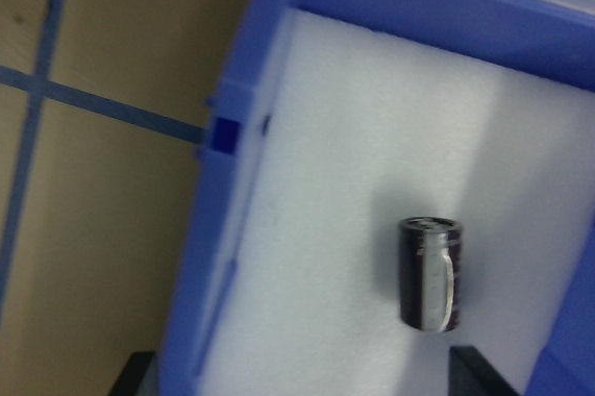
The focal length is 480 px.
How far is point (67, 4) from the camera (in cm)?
25.9
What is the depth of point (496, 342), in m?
0.29
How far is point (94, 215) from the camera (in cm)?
28.0
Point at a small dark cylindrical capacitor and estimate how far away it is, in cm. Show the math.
Location: (431, 272)
Edge pixels: (429, 217), (429, 331)
Apparent size = 331 − 217 = 114 px
True size ≈ 6.2 cm
Depth = focal length × true size ÷ apparent size = 480 × 6.2 ÷ 114 = 26.1 cm
